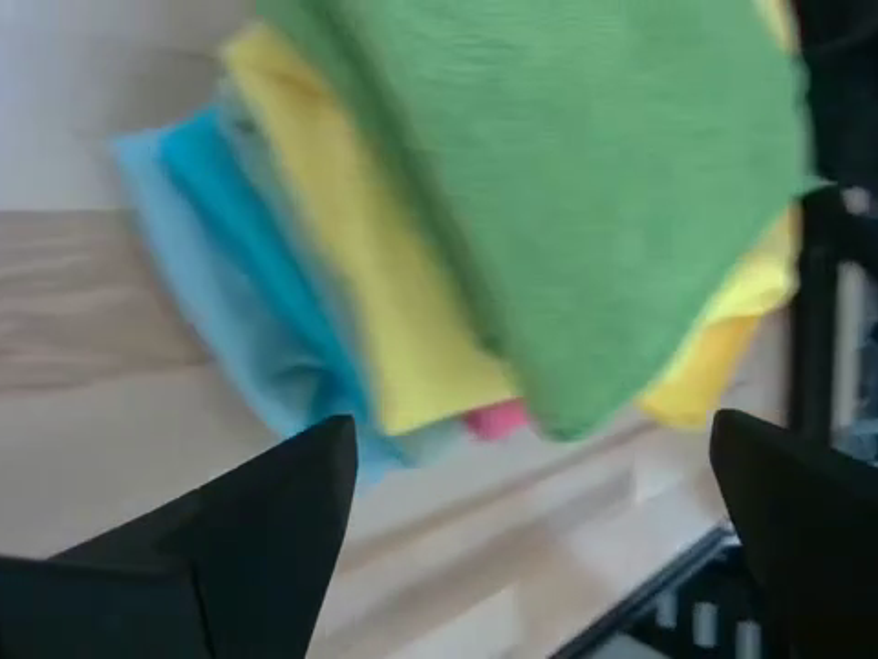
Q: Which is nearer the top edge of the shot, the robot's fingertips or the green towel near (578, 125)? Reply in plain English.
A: The green towel near (578, 125) is nearer the top of the shot than the robot's fingertips.
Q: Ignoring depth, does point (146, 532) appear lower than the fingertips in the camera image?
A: Yes.
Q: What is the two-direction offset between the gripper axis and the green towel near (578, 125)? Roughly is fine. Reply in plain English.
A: Go 0.01 m to the right and 0.05 m up.
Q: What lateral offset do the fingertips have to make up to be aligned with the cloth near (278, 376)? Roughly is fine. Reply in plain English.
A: I'd say 0.07 m to the left.
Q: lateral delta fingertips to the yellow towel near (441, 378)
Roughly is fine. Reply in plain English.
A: That's 0.02 m to the left.
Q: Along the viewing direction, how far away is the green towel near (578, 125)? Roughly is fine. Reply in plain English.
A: The depth is 0.13 m.
